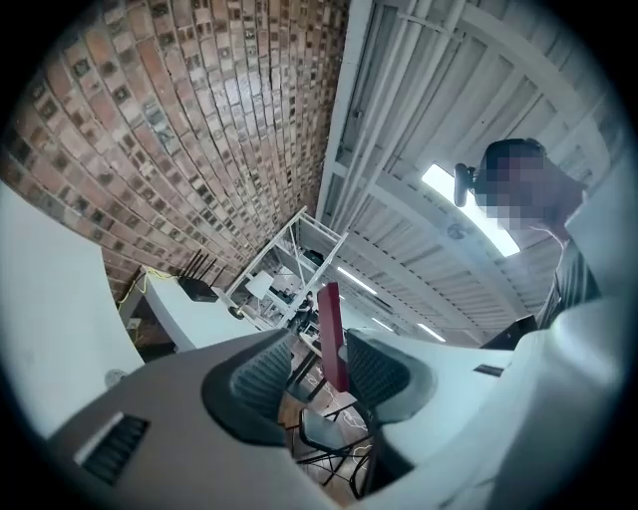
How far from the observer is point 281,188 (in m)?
1.22

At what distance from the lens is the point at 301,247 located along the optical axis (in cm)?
252.7

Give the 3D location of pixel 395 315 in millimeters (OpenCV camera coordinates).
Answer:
(2573, 2066, 4364)

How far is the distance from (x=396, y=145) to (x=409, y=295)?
12.963ft

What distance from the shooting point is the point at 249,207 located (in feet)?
3.35

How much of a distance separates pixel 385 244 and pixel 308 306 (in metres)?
2.53

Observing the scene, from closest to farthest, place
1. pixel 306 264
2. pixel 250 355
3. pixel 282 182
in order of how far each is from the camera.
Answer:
1. pixel 250 355
2. pixel 282 182
3. pixel 306 264

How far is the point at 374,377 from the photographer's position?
0.07 meters

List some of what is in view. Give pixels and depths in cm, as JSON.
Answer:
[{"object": "tray", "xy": [331, 329], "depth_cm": 25.7}, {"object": "router", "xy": [196, 291], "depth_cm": 71.0}]

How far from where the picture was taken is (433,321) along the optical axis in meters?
4.12

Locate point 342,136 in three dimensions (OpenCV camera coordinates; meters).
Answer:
(0.364, -1.596, 1.774)

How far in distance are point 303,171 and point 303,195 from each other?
0.35 metres

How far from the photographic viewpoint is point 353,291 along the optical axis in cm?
465.6

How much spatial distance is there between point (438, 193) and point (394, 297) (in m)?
3.74

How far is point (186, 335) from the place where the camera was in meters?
0.41

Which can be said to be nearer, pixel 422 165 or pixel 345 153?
pixel 422 165

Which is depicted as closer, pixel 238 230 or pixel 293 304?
pixel 238 230

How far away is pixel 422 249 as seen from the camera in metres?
2.47
